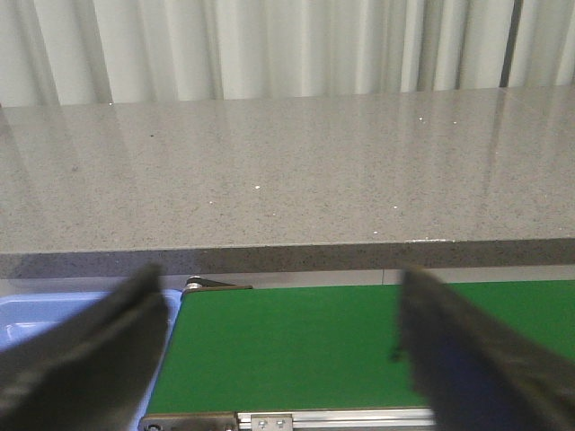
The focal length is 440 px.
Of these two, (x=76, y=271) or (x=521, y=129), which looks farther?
(x=521, y=129)

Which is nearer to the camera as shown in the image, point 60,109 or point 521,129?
point 521,129

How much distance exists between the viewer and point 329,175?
0.691m

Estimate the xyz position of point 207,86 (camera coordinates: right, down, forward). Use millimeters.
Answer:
(-205, -276, 1117)

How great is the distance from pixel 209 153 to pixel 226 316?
0.402 m

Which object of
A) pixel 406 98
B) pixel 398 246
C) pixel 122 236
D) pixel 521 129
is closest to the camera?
pixel 398 246

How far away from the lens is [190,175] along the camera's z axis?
28.33 inches

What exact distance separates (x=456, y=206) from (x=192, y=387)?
392 mm

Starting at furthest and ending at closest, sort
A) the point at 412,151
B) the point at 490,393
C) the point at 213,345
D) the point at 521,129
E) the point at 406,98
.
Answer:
the point at 406,98 > the point at 521,129 > the point at 412,151 > the point at 213,345 > the point at 490,393

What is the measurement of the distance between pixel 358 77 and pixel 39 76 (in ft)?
2.642

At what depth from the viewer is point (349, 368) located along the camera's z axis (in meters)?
0.394

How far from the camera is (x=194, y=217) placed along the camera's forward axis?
0.596 meters

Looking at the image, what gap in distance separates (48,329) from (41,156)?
863 mm

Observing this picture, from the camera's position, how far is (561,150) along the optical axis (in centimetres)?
72.4

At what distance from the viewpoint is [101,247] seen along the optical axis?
543mm

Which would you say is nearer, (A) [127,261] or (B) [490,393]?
(B) [490,393]

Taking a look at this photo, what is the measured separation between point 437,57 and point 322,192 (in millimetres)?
633

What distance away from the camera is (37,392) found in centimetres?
6.7

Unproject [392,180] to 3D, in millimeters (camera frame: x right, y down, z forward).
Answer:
(157, -23, 665)

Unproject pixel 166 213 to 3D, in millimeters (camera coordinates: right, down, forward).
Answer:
(-168, 24, 611)

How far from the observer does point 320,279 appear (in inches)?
21.51

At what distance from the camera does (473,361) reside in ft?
0.260

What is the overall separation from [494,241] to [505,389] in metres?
0.486
